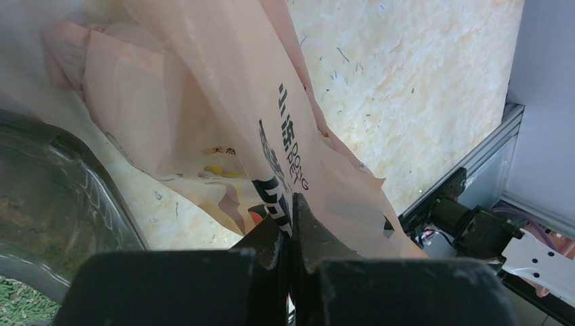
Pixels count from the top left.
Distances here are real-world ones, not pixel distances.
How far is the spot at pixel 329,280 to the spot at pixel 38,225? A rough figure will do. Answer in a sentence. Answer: Taking depth into account, the spot at pixel 329,280 and the spot at pixel 38,225 are 15 centimetres apart.
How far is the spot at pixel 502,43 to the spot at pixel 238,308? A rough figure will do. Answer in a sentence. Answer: Taking depth into account, the spot at pixel 502,43 and the spot at pixel 238,308 are 61 centimetres apart.
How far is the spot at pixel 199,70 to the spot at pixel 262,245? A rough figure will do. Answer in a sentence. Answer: Taking depth into account, the spot at pixel 199,70 and the spot at pixel 262,245 are 5 centimetres apart.
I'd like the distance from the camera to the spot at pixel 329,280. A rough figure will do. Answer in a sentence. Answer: Relative to the camera, the spot at pixel 329,280 sits at a depth of 3 centimetres.
